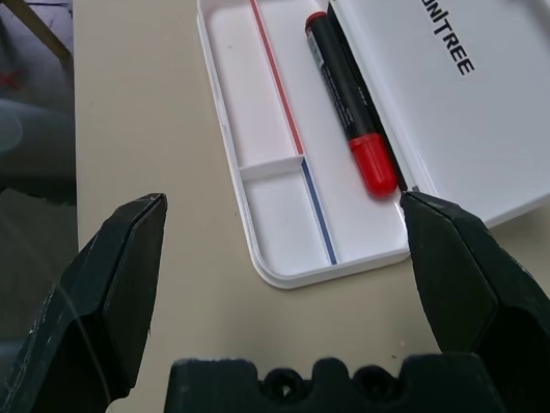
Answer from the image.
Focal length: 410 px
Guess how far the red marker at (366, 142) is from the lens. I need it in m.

0.220 meters

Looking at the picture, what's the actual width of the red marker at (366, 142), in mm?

17 millimeters

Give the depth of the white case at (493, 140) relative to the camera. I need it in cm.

18.0 centimeters

